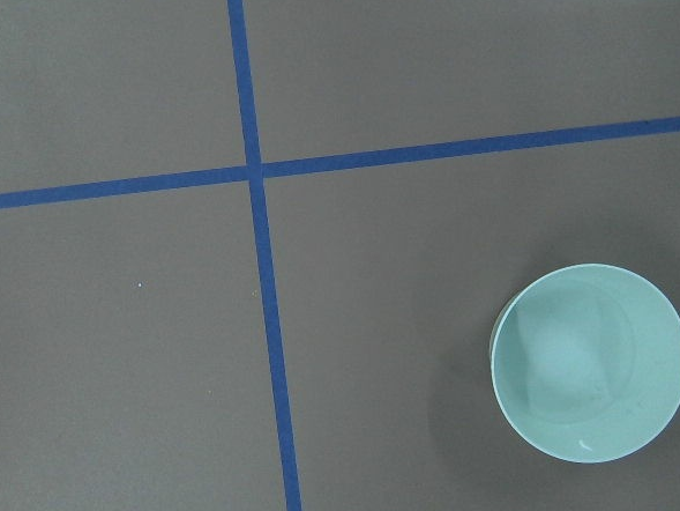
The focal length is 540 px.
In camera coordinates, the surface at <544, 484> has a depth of 37.3 cm.
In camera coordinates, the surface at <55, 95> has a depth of 36.5 cm.
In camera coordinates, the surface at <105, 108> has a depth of 36.5 cm.
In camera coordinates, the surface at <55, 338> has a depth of 36.8 cm.
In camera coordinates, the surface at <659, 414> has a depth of 33.5 cm.
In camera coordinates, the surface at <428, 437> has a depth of 37.1 cm.
